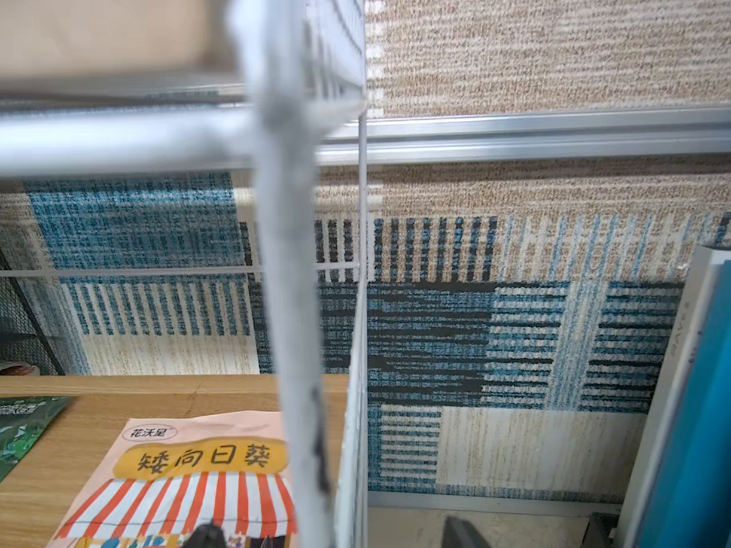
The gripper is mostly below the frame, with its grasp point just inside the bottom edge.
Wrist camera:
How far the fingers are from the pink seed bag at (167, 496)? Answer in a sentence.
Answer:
Distance from the claw tips to the pink seed bag at (167, 496) is estimated at 12.4 centimetres.
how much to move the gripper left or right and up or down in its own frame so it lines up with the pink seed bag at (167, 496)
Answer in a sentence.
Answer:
To center the pink seed bag at (167, 496) on the tool axis, the gripper moves 7.8 centimetres left and 6.6 centimetres down.
